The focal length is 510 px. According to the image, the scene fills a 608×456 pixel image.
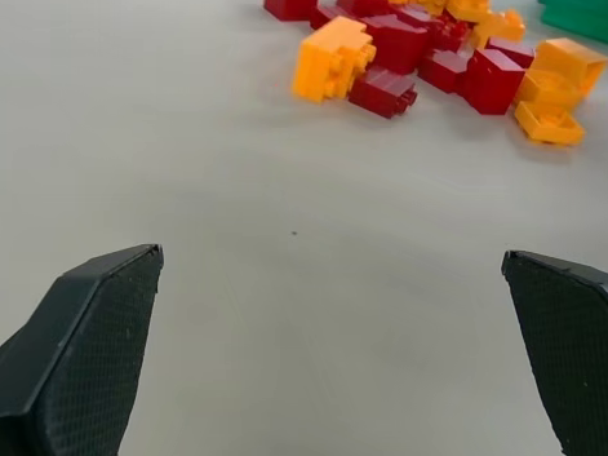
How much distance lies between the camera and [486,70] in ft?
1.093

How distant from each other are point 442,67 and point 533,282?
11.64 inches

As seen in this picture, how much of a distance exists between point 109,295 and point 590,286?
2.82 inches

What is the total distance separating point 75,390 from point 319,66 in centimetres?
26.2

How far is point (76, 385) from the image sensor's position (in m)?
0.063

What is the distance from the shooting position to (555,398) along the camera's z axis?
0.272 ft

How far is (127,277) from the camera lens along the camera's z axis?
8.2 centimetres

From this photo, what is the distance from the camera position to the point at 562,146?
0.334 meters

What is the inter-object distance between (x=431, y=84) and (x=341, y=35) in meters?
0.090

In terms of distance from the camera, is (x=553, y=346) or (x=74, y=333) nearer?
(x=74, y=333)

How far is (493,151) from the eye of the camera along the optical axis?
1.017 feet

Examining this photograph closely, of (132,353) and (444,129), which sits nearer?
(132,353)

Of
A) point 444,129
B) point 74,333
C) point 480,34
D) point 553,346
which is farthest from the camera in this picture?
point 480,34

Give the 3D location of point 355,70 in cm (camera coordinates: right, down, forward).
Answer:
(3.1, -9.5, 30.8)

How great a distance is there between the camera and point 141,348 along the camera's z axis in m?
0.089

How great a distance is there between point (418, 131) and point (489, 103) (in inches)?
2.53

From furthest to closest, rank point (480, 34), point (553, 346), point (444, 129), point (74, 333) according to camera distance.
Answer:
1. point (480, 34)
2. point (444, 129)
3. point (553, 346)
4. point (74, 333)

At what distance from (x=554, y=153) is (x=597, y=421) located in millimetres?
288

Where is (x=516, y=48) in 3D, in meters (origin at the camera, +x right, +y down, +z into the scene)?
(0.152, -0.129, 0.366)

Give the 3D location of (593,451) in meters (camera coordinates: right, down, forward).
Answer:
(0.042, 0.032, 0.073)

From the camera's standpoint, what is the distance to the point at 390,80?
0.315m

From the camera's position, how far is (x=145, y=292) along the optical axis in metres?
0.092
